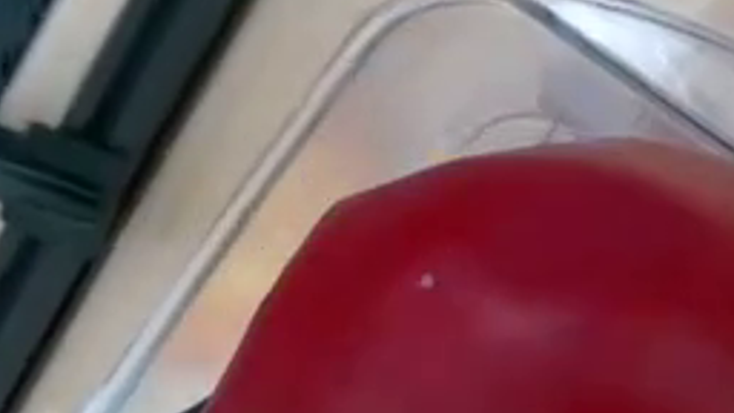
Question: For this image, is the camera closer to the point at (x=96, y=207) or not, when compared with the point at (x=672, y=64)? Yes or no?
Answer: no

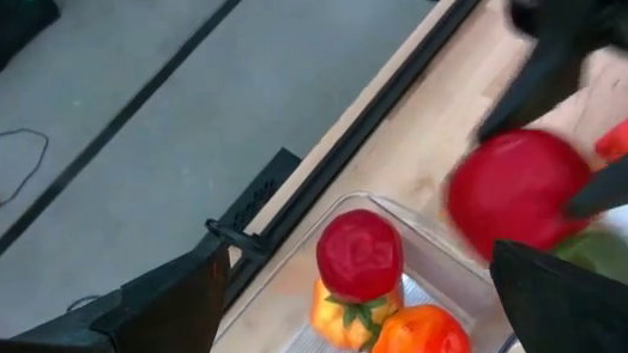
Question: For this image, is the camera closer to the point at (x=604, y=317) or not, when compared with the point at (x=230, y=19)? Yes or no?
Answer: yes

